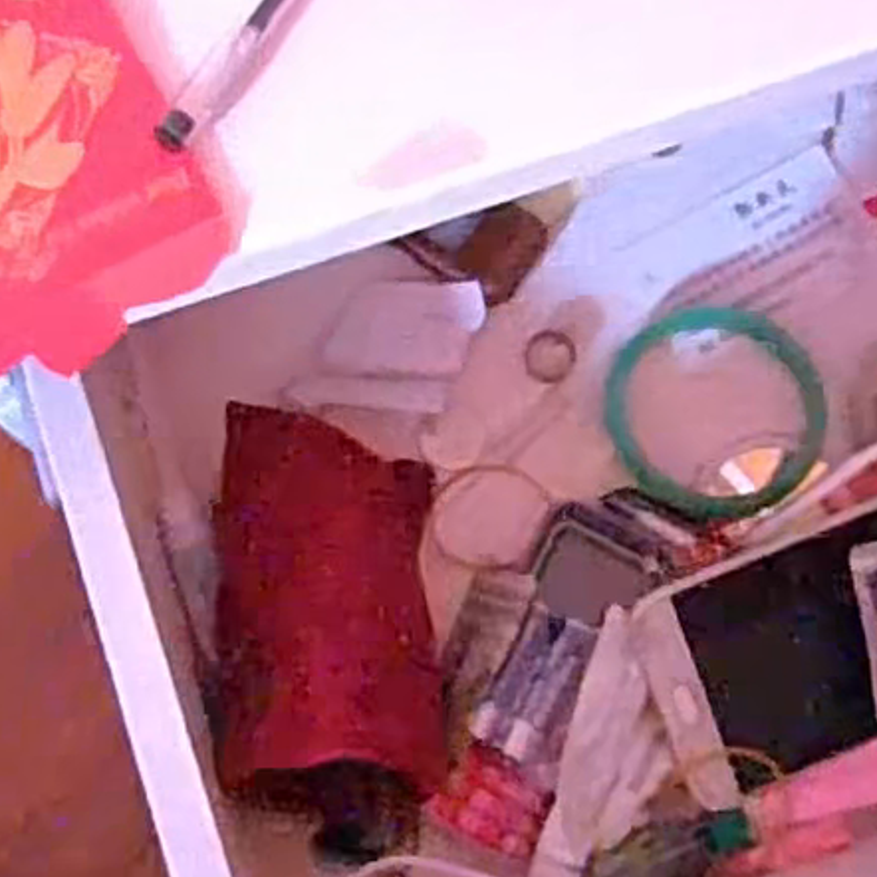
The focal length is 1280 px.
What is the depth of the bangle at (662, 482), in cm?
44.8
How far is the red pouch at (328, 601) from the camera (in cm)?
40.4
